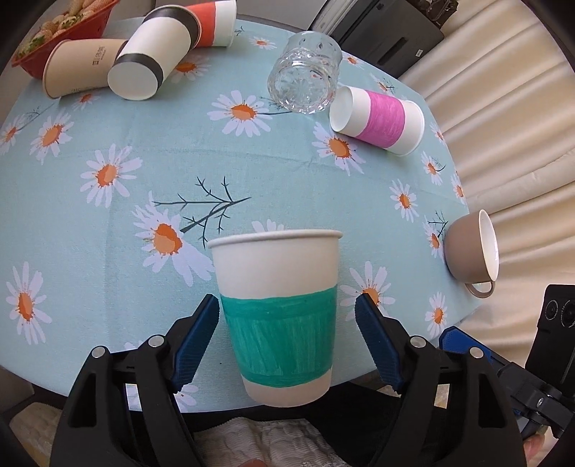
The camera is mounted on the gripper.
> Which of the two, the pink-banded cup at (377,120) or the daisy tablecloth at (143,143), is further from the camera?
pink-banded cup
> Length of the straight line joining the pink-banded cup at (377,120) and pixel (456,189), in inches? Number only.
11.1
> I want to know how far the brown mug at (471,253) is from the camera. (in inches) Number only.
8.2
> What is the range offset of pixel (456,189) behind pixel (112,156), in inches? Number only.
8.2
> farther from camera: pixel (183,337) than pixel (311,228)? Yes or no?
No
